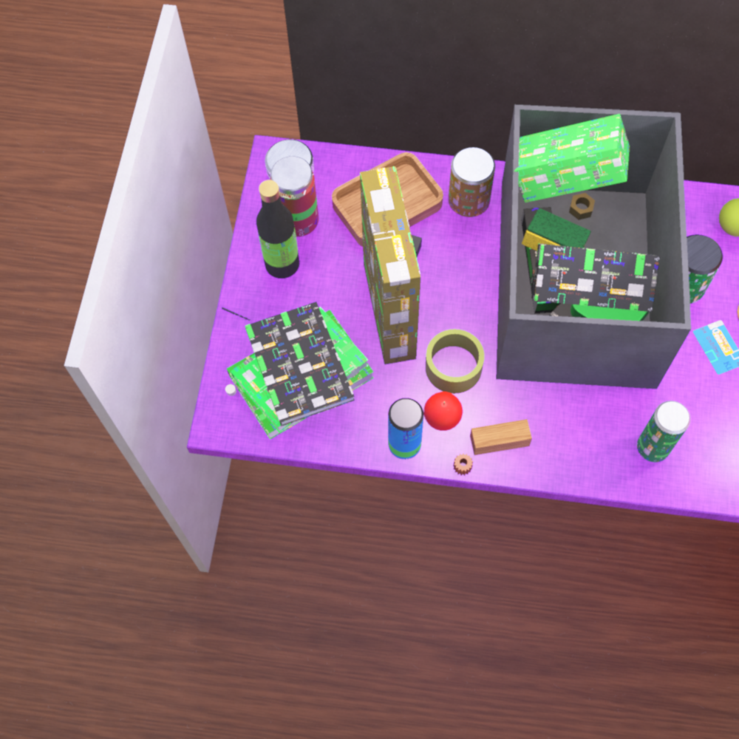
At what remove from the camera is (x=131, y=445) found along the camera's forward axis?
176.1 cm

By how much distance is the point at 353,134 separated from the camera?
2.530m

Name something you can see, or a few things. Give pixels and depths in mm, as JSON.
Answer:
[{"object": "sponge", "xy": [554, 231], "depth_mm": 1791}, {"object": "nut", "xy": [581, 200], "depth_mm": 1903}]

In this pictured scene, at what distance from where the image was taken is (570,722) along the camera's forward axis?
237.5cm

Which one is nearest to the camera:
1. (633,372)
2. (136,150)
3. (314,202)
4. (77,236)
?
(136,150)

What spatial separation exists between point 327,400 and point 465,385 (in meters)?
0.226

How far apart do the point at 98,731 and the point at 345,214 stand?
4.236ft

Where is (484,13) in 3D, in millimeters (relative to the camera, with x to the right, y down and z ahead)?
(222, -688, 2114)

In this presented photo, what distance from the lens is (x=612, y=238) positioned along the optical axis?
1.882 meters

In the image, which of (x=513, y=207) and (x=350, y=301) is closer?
(x=513, y=207)

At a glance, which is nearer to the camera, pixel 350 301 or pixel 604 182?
pixel 604 182

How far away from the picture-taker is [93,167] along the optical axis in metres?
2.982

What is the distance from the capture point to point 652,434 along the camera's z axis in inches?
64.49

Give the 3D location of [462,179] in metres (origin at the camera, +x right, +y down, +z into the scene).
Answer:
(0.155, -0.314, 1.811)

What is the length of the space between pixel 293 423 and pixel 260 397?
0.073 metres

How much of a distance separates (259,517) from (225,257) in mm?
648

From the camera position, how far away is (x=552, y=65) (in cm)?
222.2

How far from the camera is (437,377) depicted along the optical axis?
1.741 meters
